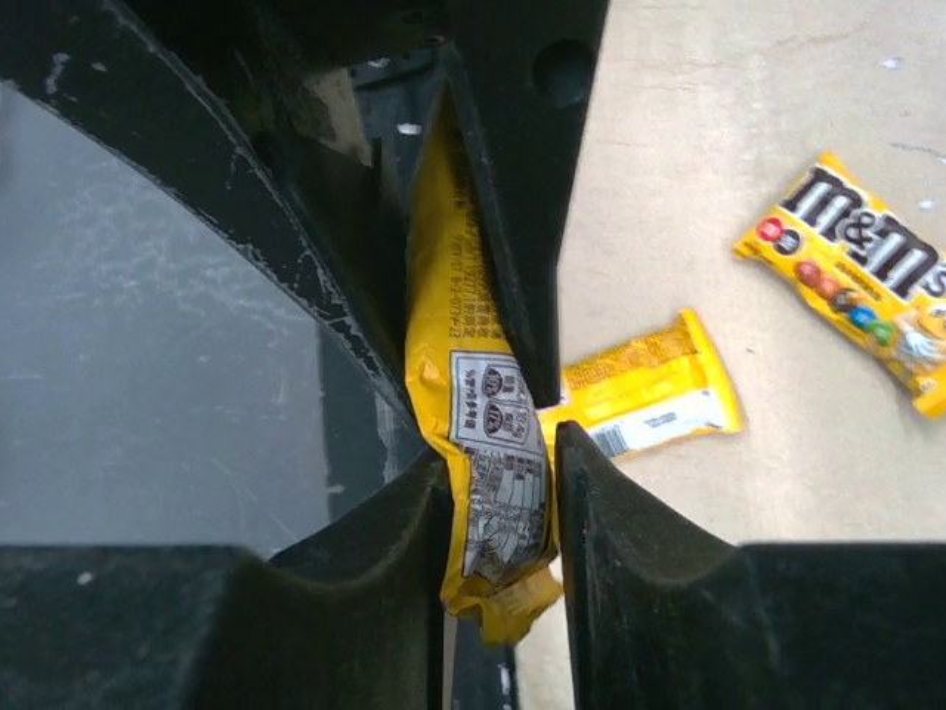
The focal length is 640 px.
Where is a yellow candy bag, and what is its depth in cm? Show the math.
Position in the image: (648, 392)
Opposite edges: (623, 343), (647, 448)
Apparent size = sqrt((647 - 623)^2 + (448 - 343)^2) = 108 px
Physical size: about 5.5 cm
Distance from the camera = focal length * physical size / apparent size = 640 * 5.5 / 108 = 32.6 cm
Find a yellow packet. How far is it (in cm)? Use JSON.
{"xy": [939, 318], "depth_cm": 27.5}
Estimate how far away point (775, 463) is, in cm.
31.8
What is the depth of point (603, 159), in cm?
35.7
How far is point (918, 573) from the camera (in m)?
0.034
